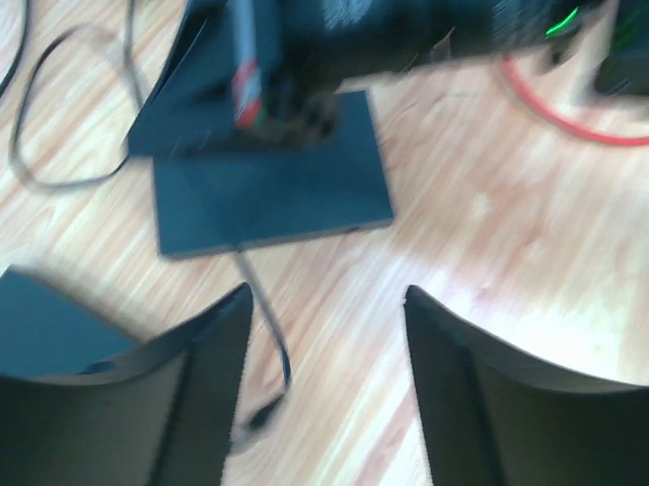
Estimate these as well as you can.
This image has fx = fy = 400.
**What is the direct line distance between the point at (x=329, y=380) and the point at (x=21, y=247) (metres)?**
Approximately 0.234 m

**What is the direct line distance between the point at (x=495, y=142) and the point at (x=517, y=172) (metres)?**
Approximately 0.029 m

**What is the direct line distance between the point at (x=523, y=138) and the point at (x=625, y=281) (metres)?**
Approximately 0.131 m

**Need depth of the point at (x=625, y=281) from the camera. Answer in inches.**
Approximately 11.4 in

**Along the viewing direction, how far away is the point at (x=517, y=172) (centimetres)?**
Approximately 30.4 cm

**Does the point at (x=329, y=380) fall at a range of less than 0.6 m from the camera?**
Yep

